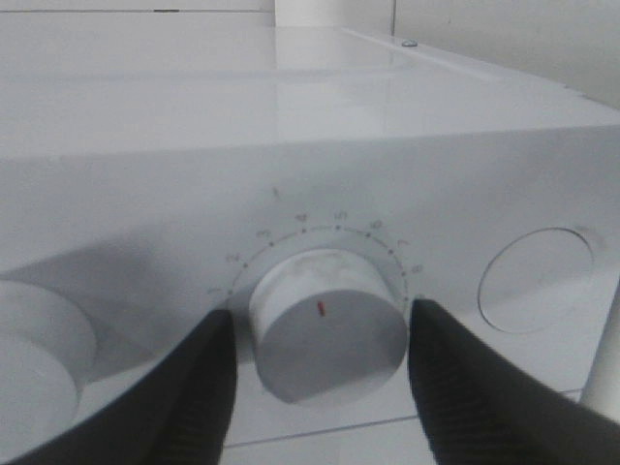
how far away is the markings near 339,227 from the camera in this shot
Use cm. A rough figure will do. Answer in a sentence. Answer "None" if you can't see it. I'd say 12 centimeters.
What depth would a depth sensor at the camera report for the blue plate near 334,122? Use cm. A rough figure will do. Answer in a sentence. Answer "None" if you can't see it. None
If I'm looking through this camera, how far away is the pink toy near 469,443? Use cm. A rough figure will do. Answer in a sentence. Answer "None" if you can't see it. None
